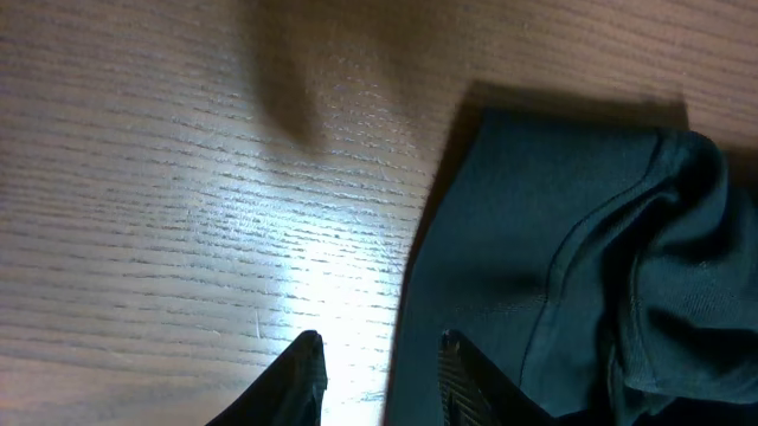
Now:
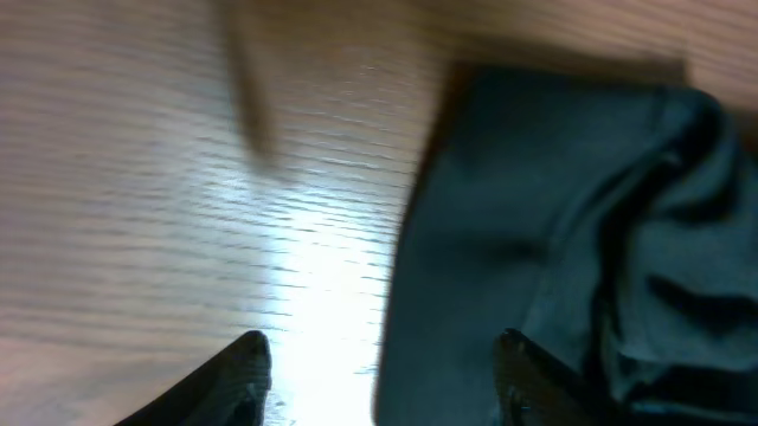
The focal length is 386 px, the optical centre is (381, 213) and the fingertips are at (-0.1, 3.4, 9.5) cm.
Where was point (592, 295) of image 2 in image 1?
[596, 326]
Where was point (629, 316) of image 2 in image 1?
[632, 348]
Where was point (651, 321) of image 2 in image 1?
[655, 353]
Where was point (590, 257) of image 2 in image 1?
[594, 289]
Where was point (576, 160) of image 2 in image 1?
[578, 197]
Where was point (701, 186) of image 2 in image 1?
[700, 223]
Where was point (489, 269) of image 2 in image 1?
[495, 299]
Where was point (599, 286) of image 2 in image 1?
[603, 318]
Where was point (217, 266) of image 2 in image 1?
[233, 295]
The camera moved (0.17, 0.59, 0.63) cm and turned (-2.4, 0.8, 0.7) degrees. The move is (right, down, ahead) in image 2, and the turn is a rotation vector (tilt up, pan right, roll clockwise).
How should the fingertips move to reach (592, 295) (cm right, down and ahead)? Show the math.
Match in image 1: (596, 326)
Lens distortion: small, but the point shifts too little to triangulate reliably
Depth by eye ≈ 15.6 cm
Right of the camera = (x - centre x) * depth / focal length = (592 - 381) * 15.6 / 386 = 8.5 cm
Down from the camera = (y - centre y) * depth / focal length = (295 - 213) * 15.6 / 386 = 3.3 cm
Offset = (right, down, depth) - fingertips = (8.5, 3.3, 15.6) - (-0.1, 3.4, 9.5) = (8.6, -0.1, 6.1) cm
Would closing now pinch that exact spot? no
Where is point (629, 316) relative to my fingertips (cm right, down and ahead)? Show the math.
Match in image 1: (632, 348)
Lens distortion: small, but the point shifts too little to triangulate reliably
Depth by eye ≈ 14.4 cm
Right of the camera ≈ 9.4 cm
Down from the camera ≈ 3.9 cm
Offset = (right, down, depth) - fingertips = (9.4, 3.9, 14.4) - (-0.1, 3.4, 9.5) = (9.5, 0.5, 4.9) cm
Would closing now pinch that exact spot? no
